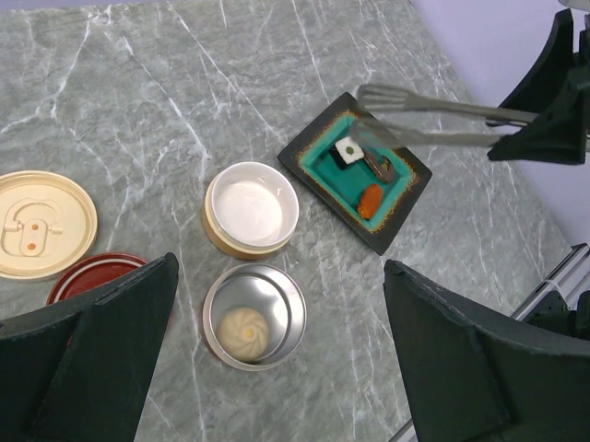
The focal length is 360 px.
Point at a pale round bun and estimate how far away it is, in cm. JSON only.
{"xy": [241, 326], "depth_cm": 38.6}
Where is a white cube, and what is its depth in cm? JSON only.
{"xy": [348, 152], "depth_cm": 54.6}
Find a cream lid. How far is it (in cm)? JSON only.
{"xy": [37, 224], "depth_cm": 37.4}
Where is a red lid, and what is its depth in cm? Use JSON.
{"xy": [93, 273], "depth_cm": 37.8}
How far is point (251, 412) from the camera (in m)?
0.401
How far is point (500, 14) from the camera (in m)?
0.740
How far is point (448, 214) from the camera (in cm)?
63.6
